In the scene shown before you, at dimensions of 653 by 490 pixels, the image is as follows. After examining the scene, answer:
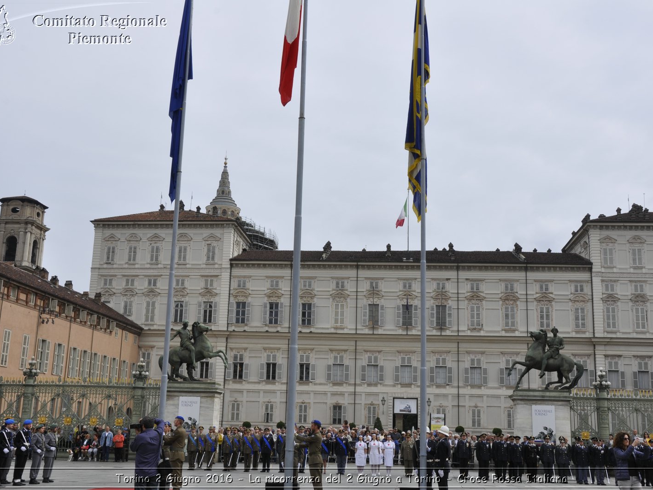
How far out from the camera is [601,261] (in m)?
55.2

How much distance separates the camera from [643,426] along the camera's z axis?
28348 millimetres

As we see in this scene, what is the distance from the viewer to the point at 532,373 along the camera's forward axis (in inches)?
2093

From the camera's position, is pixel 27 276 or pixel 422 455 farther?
pixel 27 276

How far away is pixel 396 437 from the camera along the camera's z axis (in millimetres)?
35080

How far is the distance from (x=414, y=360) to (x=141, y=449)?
4501 centimetres

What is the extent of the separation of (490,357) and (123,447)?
34340 mm

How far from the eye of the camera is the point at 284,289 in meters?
57.3

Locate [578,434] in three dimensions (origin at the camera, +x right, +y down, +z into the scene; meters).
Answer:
(10.41, 7.84, 27.76)

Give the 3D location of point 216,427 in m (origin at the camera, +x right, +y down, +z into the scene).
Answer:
(-4.39, 7.28, 27.11)

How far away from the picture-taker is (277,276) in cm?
5758

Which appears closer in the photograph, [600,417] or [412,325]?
[600,417]

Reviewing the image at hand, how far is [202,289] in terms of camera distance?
57.7 meters

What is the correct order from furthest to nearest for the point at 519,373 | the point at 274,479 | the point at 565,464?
1. the point at 519,373
2. the point at 565,464
3. the point at 274,479

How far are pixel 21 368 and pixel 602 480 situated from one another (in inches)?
1251

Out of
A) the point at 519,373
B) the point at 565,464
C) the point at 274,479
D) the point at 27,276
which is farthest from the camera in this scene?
the point at 519,373

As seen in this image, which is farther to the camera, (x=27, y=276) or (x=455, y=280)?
(x=455, y=280)

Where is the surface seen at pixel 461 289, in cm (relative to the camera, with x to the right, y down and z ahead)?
(1126, 372, 5600)

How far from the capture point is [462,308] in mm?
55656

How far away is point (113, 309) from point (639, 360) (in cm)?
4327

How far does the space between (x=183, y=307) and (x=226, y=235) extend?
23.1ft

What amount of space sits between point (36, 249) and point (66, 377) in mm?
34989

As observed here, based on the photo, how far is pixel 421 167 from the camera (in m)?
16.2
